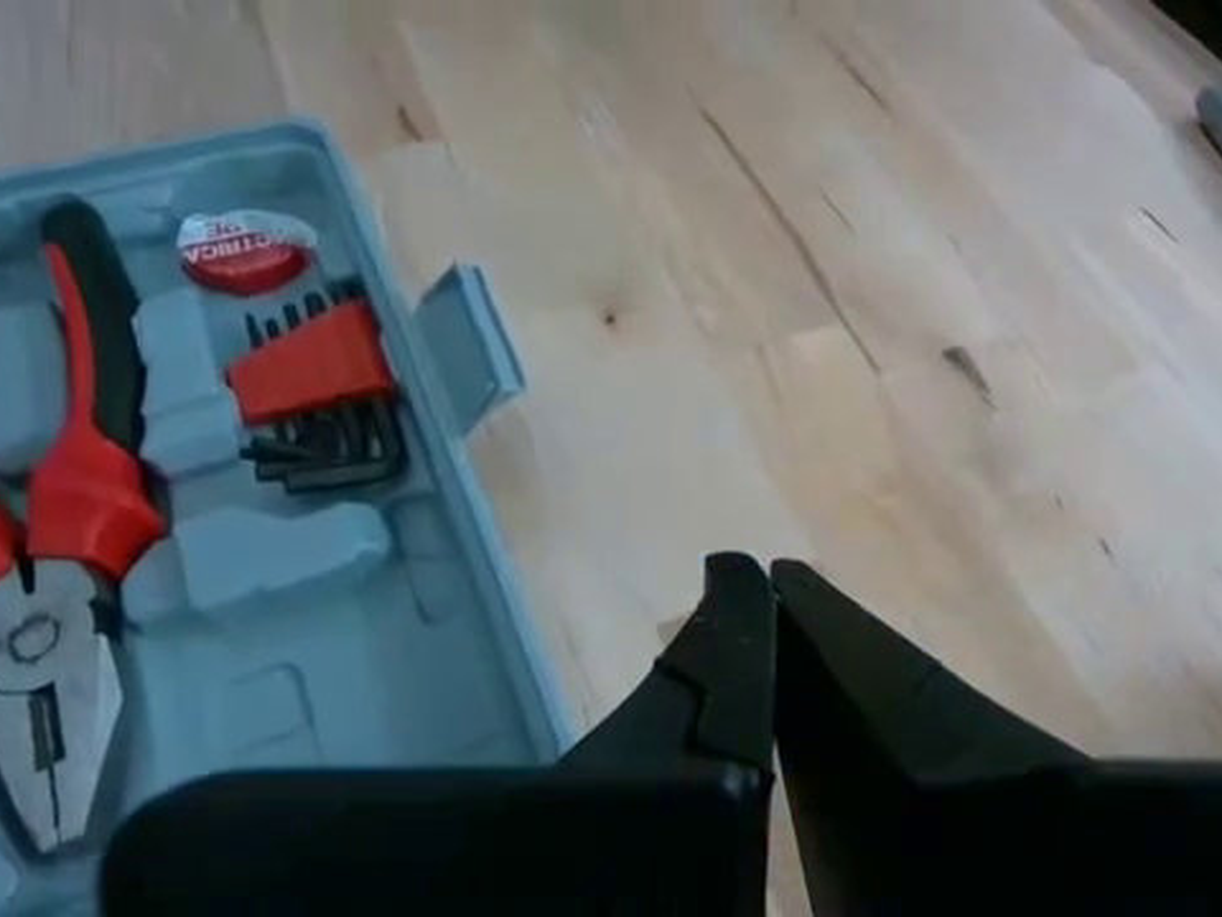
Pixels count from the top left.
how wide is the red round tape measure at pixel (248, 245), more than 0.02 meters? Yes
